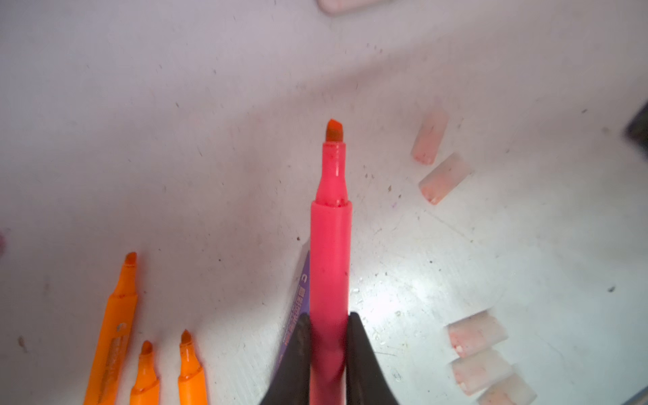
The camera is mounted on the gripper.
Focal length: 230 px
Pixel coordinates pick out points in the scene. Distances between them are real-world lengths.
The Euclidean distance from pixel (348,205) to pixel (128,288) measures 6.4 in.
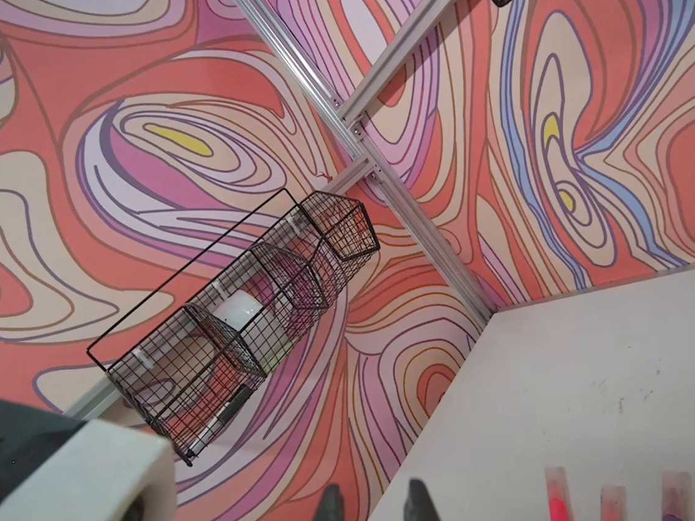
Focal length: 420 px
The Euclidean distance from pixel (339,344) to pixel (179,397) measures 10.1 in.
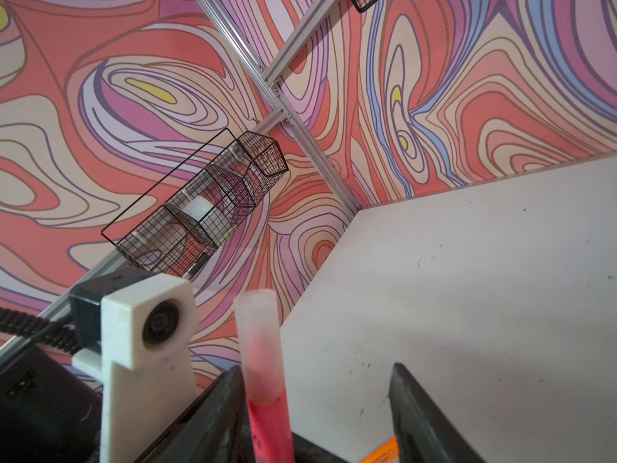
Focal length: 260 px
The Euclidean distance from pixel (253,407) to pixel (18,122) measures 27.3 in.
